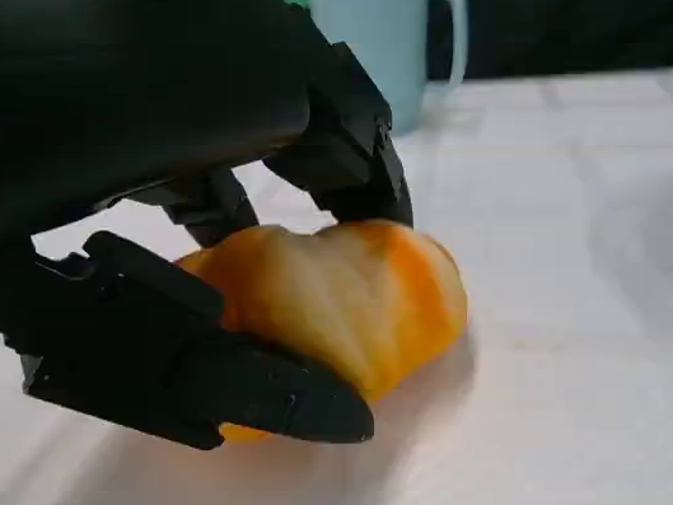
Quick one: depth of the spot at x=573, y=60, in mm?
The camera is 617 millimeters from the spot at x=573, y=60.

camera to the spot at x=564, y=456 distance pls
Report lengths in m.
The depth is 0.132 meters.

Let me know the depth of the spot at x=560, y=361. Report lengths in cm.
About 16.1 centimeters.

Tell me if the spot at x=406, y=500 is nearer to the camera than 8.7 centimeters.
No.

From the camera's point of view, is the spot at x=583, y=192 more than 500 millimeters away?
No.

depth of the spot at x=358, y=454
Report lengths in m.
About 0.140 meters.

